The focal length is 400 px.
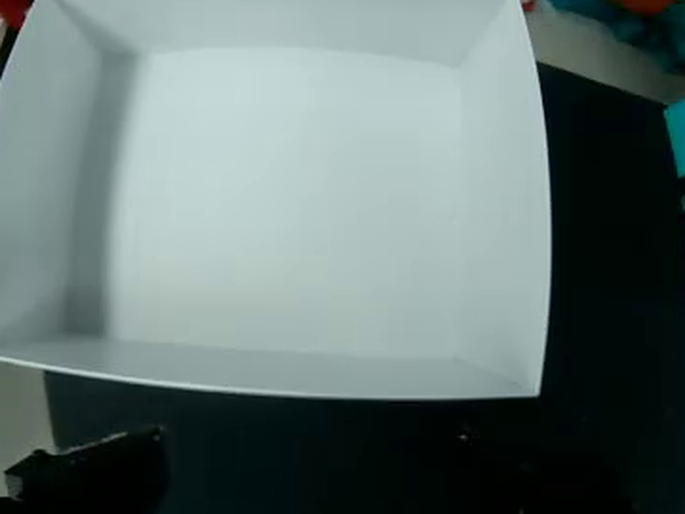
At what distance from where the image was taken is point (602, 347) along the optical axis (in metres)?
0.368

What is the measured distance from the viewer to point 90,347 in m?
0.263

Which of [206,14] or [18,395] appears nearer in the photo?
[206,14]

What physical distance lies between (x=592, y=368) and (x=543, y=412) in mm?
77

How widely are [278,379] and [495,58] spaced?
292 millimetres

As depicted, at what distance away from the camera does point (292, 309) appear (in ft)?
1.109

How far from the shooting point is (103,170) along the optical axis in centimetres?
33.0

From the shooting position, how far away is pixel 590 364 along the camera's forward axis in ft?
1.198

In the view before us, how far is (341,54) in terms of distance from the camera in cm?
36.2

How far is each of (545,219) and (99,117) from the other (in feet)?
1.301

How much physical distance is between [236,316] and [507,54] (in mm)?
309

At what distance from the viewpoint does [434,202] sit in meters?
0.359

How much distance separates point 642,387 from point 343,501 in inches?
14.90

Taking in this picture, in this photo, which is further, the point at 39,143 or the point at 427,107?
the point at 427,107

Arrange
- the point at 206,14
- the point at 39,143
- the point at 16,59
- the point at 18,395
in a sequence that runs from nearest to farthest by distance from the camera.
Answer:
the point at 16,59 → the point at 39,143 → the point at 206,14 → the point at 18,395

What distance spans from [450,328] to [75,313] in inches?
13.80

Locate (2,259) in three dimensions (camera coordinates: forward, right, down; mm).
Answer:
(218, -247, -5)

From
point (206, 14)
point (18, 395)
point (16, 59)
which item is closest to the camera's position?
point (16, 59)

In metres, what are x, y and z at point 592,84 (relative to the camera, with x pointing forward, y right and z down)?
(0.397, 0.312, -0.220)

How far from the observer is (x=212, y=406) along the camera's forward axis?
0.324 metres

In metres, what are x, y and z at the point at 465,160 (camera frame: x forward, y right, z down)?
(0.356, 0.114, -0.090)

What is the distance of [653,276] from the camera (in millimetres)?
384

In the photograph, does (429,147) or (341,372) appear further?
(429,147)
